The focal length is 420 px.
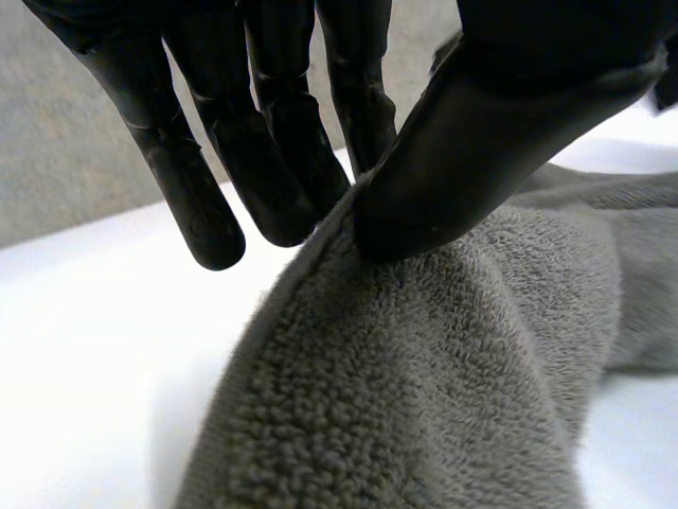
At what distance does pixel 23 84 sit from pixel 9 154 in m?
0.099

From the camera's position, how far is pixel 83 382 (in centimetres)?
31.5

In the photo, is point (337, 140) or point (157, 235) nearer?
point (157, 235)

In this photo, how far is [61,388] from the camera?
1.028ft

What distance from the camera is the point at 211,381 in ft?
0.968

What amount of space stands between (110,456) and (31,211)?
518mm

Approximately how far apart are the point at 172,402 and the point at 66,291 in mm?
257

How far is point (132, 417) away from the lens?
27.8cm

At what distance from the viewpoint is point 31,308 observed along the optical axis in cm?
43.1

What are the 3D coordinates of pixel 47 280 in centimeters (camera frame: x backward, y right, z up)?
(-48.7, -34.6, -2.6)

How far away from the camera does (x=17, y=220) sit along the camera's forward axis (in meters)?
0.611

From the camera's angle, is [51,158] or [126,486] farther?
[51,158]

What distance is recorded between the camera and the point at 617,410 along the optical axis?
0.662 ft

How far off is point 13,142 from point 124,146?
0.139m

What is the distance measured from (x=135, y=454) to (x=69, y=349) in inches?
5.99

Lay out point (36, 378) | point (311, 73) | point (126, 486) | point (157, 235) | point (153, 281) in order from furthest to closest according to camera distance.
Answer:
point (311, 73)
point (157, 235)
point (153, 281)
point (36, 378)
point (126, 486)

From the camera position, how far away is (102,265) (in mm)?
495

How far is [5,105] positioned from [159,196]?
0.738 feet

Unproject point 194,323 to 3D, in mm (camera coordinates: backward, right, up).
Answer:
(-356, -125, -57)

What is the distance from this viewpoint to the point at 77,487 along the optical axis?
241 millimetres

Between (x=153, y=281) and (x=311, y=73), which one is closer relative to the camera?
(x=153, y=281)

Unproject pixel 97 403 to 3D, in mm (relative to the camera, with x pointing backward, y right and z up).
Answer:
(-294, -173, -104)

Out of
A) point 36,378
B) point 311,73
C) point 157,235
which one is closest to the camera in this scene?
point 36,378
